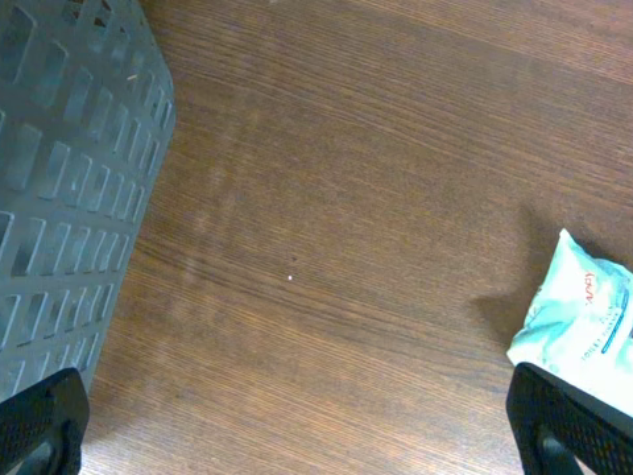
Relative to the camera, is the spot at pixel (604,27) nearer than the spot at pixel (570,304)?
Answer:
no
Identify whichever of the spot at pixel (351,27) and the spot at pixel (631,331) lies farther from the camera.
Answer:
the spot at pixel (351,27)
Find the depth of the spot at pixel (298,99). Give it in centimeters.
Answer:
~36.9 centimetres
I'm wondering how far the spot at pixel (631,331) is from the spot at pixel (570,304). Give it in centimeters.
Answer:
~4.3 centimetres
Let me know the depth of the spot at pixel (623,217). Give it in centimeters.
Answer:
~35.3 centimetres
